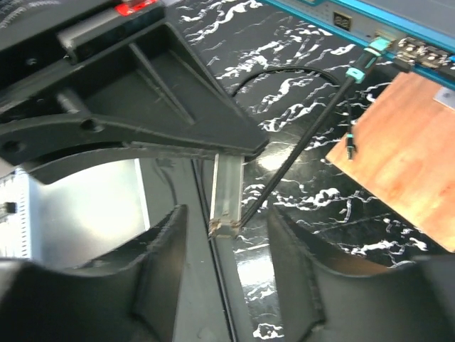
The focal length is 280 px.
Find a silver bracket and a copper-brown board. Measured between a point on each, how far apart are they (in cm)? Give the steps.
Silver bracket: pixel (228, 172), depth ≈ 13.6 cm
Copper-brown board: pixel (403, 163), depth ≈ 42.7 cm
Difference in the image plane ≈ 26.9 cm
Depth difference = 42.7 - 13.6 = 29.1 cm
Total distance = √(difference in the image plane² + depth difference²) = √(26.9² + 29.1²) = 39.6 cm
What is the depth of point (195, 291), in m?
0.512
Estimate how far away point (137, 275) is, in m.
0.067
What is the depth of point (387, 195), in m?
0.426
